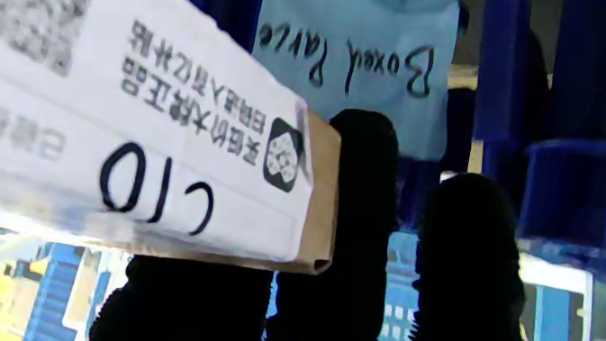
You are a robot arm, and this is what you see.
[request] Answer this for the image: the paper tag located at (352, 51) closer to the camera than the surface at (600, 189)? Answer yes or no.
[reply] No
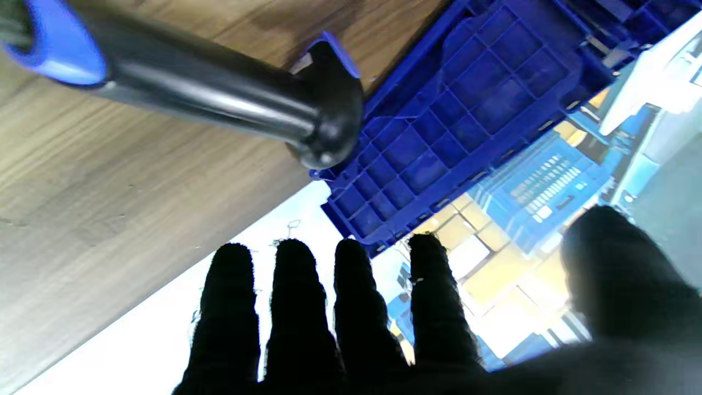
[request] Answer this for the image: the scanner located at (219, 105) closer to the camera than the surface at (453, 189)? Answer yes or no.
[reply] Yes
